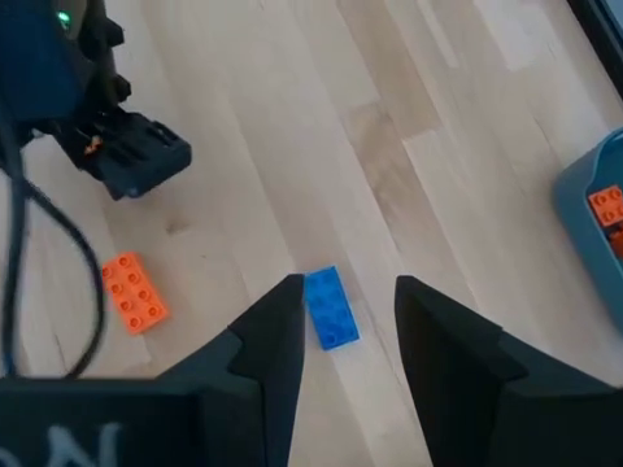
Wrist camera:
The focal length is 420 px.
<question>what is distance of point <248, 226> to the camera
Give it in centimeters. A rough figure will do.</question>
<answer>That's 38 cm.</answer>
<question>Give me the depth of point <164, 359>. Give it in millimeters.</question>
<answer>Estimated at 352 mm.</answer>
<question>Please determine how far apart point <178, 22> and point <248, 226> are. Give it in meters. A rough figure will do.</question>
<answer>Roughly 0.22 m in a straight line.</answer>
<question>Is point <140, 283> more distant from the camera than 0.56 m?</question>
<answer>no</answer>
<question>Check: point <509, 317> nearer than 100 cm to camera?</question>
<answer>yes</answer>
